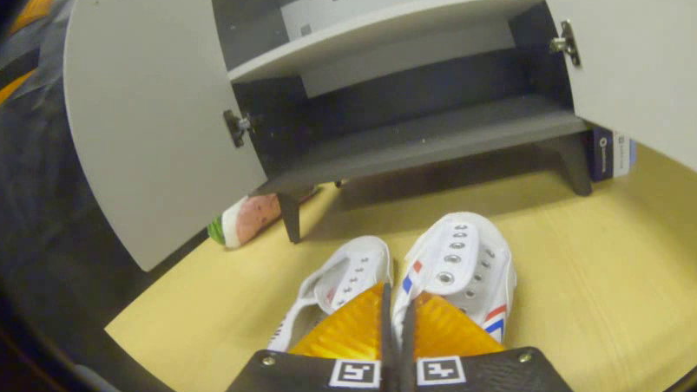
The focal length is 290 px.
| farther from camera (the point at column 424, row 370 vs the point at column 516, row 114) | The point at column 516, row 114. |
| depth at the point at column 195, row 58 | 0.306 m. |
| the point at column 489, row 349 depth estimate | 0.080 m. |
| the point at column 588, row 248 z distance from camera | 0.212 m. |
| the point at column 525, row 303 observed depth | 0.200 m. |
